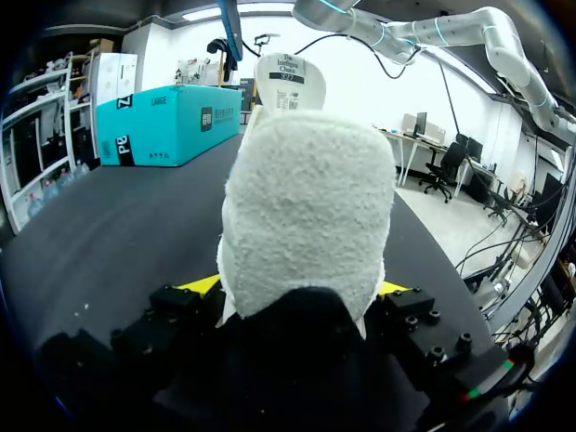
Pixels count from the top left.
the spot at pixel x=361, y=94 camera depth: 98.7in
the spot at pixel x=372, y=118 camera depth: 106.7in
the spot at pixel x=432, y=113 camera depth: 97.6in
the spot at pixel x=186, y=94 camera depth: 10.7in
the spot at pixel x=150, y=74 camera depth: 80.2in
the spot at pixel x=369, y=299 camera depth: 2.7in
